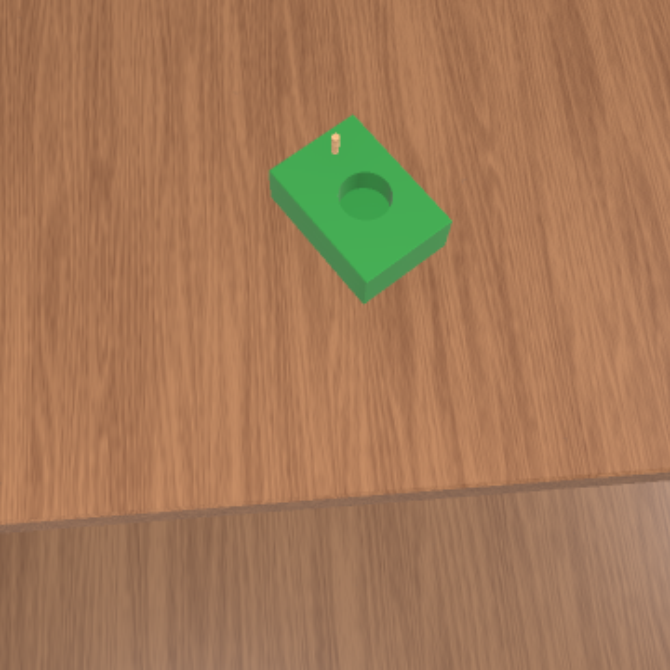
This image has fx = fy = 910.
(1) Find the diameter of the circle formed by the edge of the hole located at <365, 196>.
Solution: About 3.0 cm
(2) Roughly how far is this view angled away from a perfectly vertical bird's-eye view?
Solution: About 21 deg
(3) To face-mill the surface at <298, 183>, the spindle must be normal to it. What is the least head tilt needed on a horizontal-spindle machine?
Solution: About 89 deg
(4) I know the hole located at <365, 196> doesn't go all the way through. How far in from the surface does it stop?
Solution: About 1.7 cm
